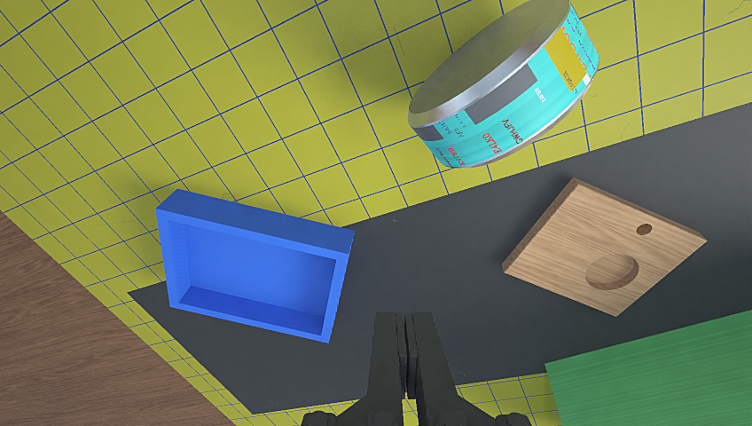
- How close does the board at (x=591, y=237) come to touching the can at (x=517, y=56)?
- about 0.08 meters
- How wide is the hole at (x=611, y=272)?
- about 0.04 meters
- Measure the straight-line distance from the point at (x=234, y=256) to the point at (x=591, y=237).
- about 0.27 meters
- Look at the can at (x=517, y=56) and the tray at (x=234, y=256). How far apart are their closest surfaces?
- about 0.10 meters
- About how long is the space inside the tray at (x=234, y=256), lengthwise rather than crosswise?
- about 0.12 meters
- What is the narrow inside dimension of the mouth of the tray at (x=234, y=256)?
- about 0.09 meters
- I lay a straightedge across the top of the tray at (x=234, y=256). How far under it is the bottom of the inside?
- about 0.02 meters
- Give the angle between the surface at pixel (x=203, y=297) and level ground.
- about 90 deg
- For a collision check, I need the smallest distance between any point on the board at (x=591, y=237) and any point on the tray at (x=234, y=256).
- about 0.12 meters
